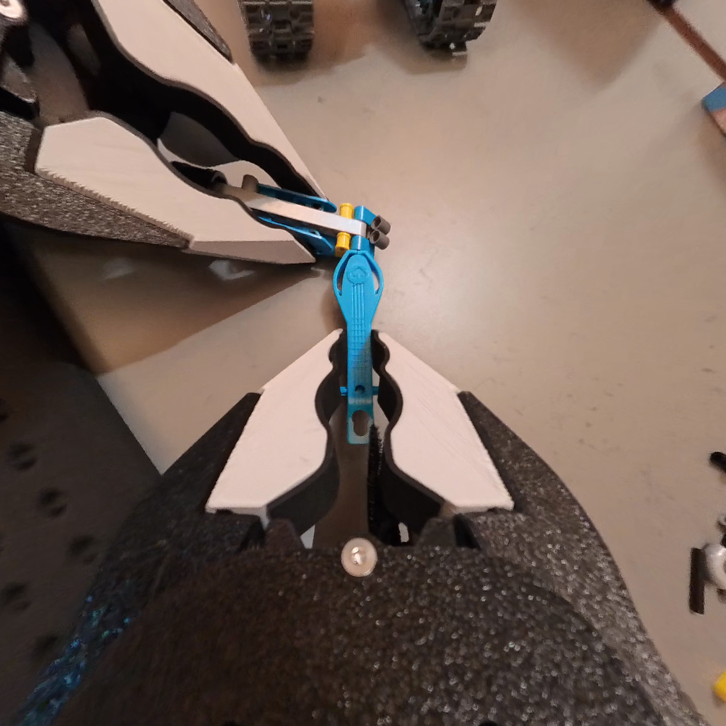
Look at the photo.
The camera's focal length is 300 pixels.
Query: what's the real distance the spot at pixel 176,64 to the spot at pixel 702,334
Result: They're about 312 millimetres apart.
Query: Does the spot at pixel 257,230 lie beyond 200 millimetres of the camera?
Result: no
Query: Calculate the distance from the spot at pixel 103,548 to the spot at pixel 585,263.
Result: My estimate is 290 millimetres.
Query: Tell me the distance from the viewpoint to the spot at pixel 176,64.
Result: I'd say 102 millimetres.
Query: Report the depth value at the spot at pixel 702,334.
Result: I'd estimate 200 millimetres.
